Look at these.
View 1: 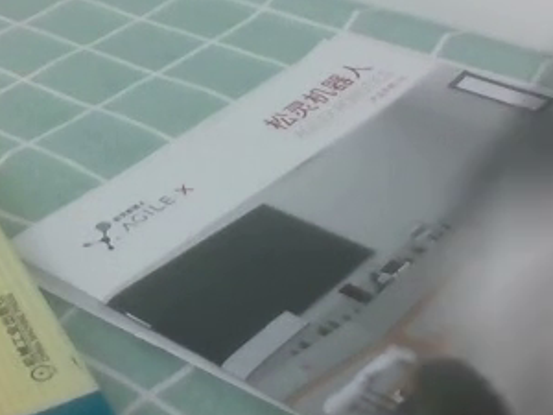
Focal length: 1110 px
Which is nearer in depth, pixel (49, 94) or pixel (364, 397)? pixel (364, 397)
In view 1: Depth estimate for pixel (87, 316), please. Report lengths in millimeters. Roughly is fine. 368
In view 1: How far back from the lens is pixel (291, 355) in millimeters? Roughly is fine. 349
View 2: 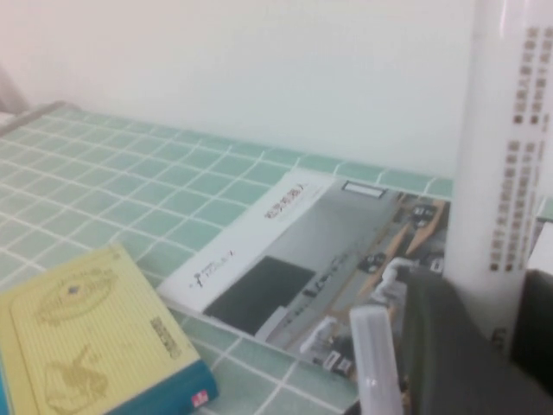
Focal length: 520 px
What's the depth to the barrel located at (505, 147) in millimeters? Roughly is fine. 93
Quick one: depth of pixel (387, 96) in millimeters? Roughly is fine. 492
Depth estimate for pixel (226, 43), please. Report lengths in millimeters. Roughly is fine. 564
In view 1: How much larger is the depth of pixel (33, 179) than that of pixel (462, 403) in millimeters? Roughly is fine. 335
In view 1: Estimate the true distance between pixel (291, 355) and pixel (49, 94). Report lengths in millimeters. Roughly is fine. 206
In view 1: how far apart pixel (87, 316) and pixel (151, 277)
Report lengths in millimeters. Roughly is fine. 28
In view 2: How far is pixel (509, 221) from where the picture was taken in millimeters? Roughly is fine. 98
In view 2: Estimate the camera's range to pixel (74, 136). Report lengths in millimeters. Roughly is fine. 734
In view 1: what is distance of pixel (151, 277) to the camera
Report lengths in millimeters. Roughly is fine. 383
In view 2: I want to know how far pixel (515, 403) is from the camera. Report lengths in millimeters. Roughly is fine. 63
